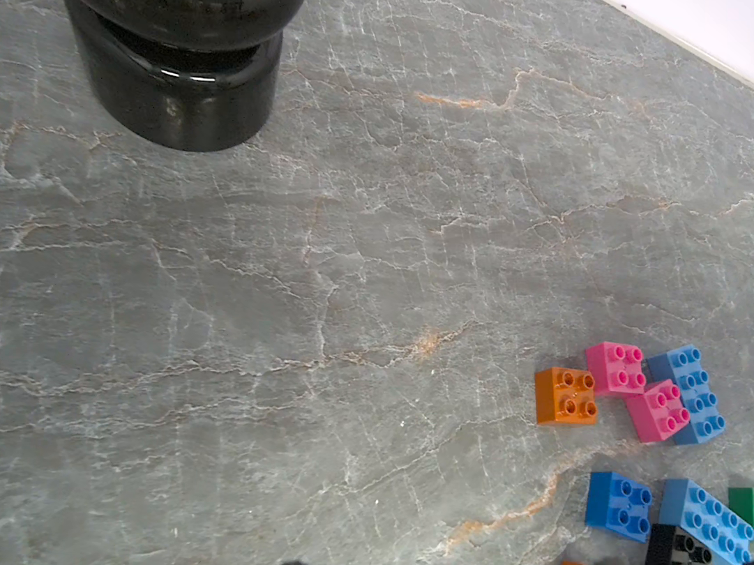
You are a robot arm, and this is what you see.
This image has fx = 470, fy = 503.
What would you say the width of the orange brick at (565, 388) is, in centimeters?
Approximately 3.7cm.
